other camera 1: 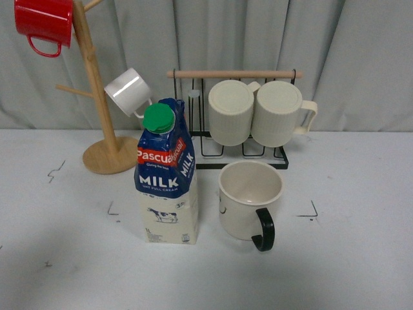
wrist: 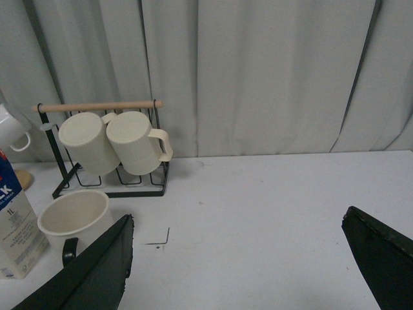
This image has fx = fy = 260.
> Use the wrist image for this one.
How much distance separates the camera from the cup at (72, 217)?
Depth: 40.5 centimeters.
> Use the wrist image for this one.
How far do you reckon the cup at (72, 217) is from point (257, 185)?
Approximately 35.1 centimeters.
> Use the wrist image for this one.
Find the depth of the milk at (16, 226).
The milk at (16, 226) sits about 35.1 centimeters away.
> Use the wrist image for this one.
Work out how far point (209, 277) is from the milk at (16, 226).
It comes to 27.7 centimeters.
